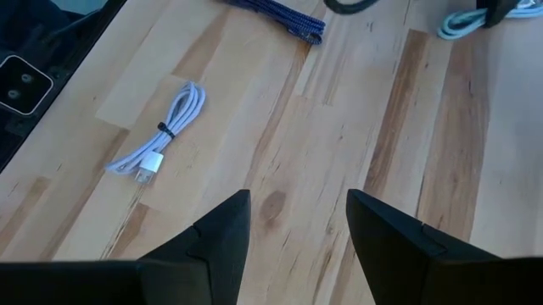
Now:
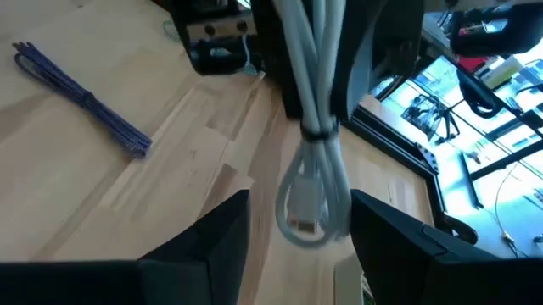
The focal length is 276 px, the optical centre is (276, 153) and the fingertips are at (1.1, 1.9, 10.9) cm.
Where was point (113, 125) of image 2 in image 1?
[283, 15]
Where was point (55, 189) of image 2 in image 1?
[256, 88]
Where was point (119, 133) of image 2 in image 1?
[291, 23]
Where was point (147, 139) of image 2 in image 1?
[319, 22]
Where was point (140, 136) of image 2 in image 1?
[311, 20]
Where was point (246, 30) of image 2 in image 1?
out of view
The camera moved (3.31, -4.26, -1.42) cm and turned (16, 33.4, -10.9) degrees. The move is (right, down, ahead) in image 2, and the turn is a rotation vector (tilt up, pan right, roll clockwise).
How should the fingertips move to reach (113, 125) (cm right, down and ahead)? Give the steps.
In image 1: (283, 15)
Lens distortion: small
With the camera's turn undone = (283, 15) rotated by (-16, -33.4, 10.9) degrees = (135, 79)
Parallax in y = 79 − 125 = -46 px
Pixels from centre = 79 − 153 = -74 px
Depth = (focal length × move down − pixels from centre × move ahead) / parallax = (276 × (-4.26) − (-74) × (-1.42)) / (-46) = (-1175.76 − 105.08) / (-46) = -1280.84 / (-46) = 27.8 cm
Right of the camera ≈ -16.6 cm
Down from the camera ≈ -2.8 cm
Offset = (right, down, depth) − fingertips = (-16.6, -2.8, 27.8) − (1.1, 1.9, 10.9) = (-17.7, -4.7, 16.9) cm
Between the fingers? no
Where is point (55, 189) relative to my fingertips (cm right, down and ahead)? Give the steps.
In image 1: (256, 88)
Lens distortion: small
With the camera's turn undone = (256, 88) rotated by (-16, -33.4, 10.9) degrees = (77, 141)
Parallax in y = 141 − 189 = -48 px
Pixels from centre = 141 − 153 = -12 px
Depth = (focal length × move down − pixels from centre × move ahead) / parallax = (276 × (-4.26) − (-12) × (-1.42)) / (-48) = (-1175.76 − 17.04) / (-48) = -1192.8 / (-48) = 24.8 cm
Right of the camera ≈ -20.1 cm
Down from the camera ≈ 3.3 cm
Offset = (right, down, depth) − fingertips = (-20.1, 3.3, 24.8) − (1.1, 1.9, 10.9) = (-21.2, 1.4, 13.9) cm
Between the fingers? no
